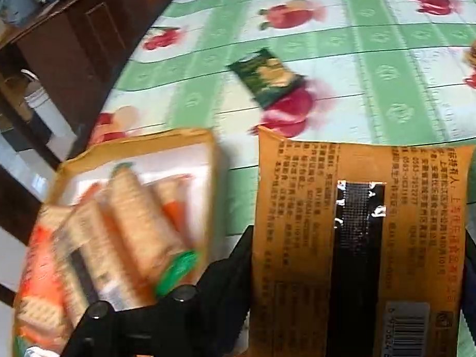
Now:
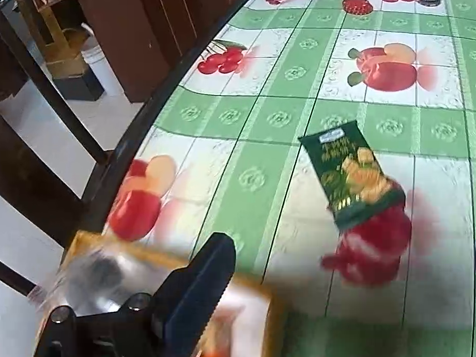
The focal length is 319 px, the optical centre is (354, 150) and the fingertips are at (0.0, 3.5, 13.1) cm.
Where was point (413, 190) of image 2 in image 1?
[314, 78]
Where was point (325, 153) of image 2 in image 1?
[245, 67]
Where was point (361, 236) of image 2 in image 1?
[276, 109]
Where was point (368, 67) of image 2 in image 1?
[274, 17]
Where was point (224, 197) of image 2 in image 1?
[174, 116]
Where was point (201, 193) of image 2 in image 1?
[157, 119]
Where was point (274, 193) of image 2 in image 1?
[211, 102]
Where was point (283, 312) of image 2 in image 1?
[224, 168]
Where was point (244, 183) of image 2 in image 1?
[188, 103]
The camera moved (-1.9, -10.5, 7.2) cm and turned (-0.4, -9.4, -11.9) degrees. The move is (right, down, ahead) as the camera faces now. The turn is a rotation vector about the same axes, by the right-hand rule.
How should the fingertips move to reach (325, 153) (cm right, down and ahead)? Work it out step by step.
Same point in image 1: (245, 67)
Lens distortion: too large to triangulate
Depth by eye ≈ 24.4 cm
Right of the camera = (x - centre x) * depth / focal length = (325 - 354) * 24.4 / 319 = -2.2 cm
Down from the camera = (y - centre y) * depth / focal length = (153 - 150) * 24.4 / 319 = 0.2 cm
Offset = (right, down, depth) - fingertips = (-2.2, 0.2, 24.4) - (0.0, 3.5, 13.1) = (-2.2, -3.3, 11.3) cm
If I closed now, would that point be between the fingertips? no
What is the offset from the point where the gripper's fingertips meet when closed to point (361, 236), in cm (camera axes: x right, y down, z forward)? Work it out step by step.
Same point in image 1: (276, 109)
Lens distortion: small
With the camera's turn undone = (276, 109) rotated by (0.4, 9.4, 11.9) degrees = (339, 98)
Shift in y = 98 - 236 = -138 px
Pixels from centre = 98 - 150 = -52 px
Depth = (focal length * move down - pixels from centre * move ahead) / shift = (319 * (-10.5) - (-52) * 7.2) / (-138) = (-3349.5 - (-374.4)) / (-138) = -2975.1 / (-138) = 21.6 cm
Right of the camera = (x - centre x) * depth / focal length = (361 - 354) * 21.6 / 319 = 0.5 cm
Down from the camera = (y - centre y) * depth / focal length = (236 - 150) * 21.6 / 319 = 5.8 cm
Offset = (right, down, depth) - fingertips = (0.5, 5.8, 21.6) - (0.0, 3.5, 13.1) = (0.5, 2.3, 8.5) cm
If I closed now, would that point be between the fingertips? no
